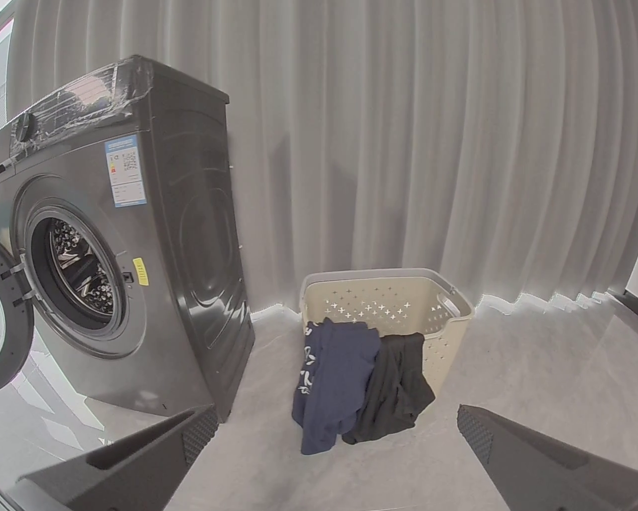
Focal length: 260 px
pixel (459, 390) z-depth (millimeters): 680
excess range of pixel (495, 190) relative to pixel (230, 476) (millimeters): 407
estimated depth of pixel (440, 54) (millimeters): 713
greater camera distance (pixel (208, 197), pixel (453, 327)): pixel (208, 197)
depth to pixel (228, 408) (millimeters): 623
